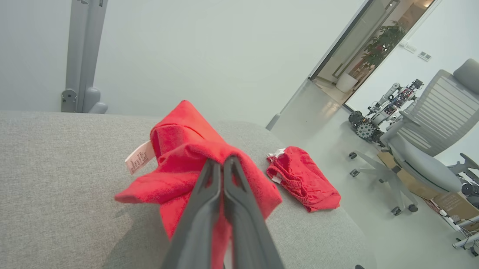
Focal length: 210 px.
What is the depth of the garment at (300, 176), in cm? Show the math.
Actual span ~ 19.0 cm
Edge pixels: (274, 153), (336, 207)
Span in pixels = sqrt((336 - 274)**2 + (207 - 153)**2) = 82 px
Distance from the camera = focal length * actual span / span in pixels = 210 * 19.0 / 82 = 48.7 cm
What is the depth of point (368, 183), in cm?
178.1
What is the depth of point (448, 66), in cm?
256.2
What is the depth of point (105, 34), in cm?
51.7
